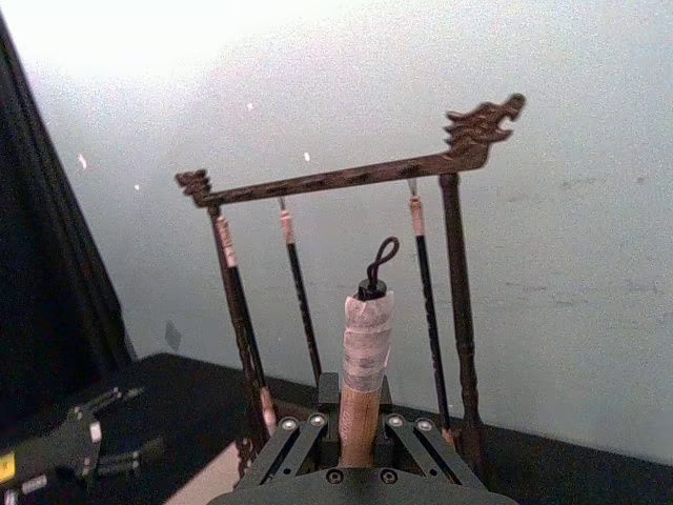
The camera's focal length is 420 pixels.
Does the point at (x=107, y=235) appear closer to the camera than the point at (x=505, y=306) in this picture? Answer in JSON.
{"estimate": false}
Could you tell me how far apart the point at (x=81, y=460) and the point at (x=42, y=318) really are in metres? Answer in JSON.
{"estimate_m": 0.673}
distance from camera to the point at (x=525, y=383) in metres? Answer in JSON.
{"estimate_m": 0.475}
Verify: the point at (x=81, y=460) has smaller depth from the camera than the point at (x=541, y=367). Answer in JSON.
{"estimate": true}
Depth estimate for the point at (x=167, y=116), please. (in metres) Answer in JSON.
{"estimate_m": 0.686}
